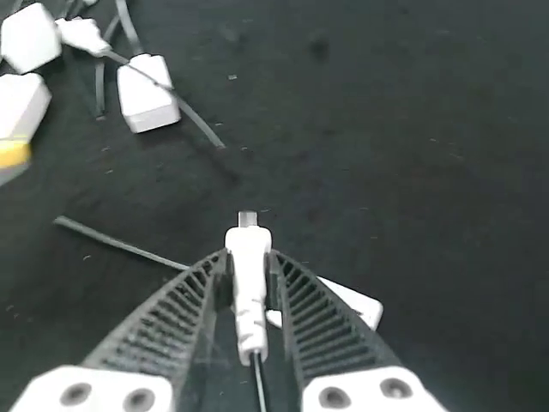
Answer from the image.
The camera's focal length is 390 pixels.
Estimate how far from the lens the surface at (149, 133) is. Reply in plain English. About 24.6 cm from the camera.
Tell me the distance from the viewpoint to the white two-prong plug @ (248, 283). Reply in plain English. That's 12.0 cm.
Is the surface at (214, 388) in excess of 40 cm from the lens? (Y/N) N
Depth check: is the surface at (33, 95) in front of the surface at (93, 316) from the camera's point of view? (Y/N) N
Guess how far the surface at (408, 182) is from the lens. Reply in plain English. Estimated at 22.9 cm.
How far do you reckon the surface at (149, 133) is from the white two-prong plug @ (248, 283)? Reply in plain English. Estimated: 15.9 cm.
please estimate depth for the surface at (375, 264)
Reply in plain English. It's 21.0 cm away.
